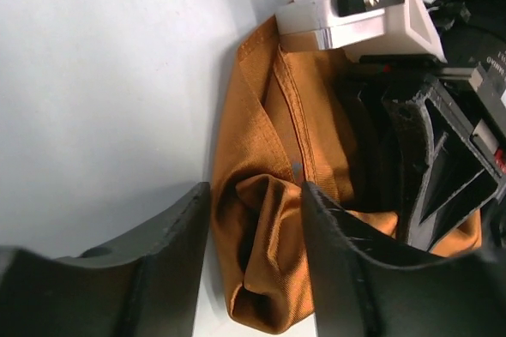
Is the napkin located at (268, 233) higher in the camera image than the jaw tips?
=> no
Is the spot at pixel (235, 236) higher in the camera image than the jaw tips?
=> no
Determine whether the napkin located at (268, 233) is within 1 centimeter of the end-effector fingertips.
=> no
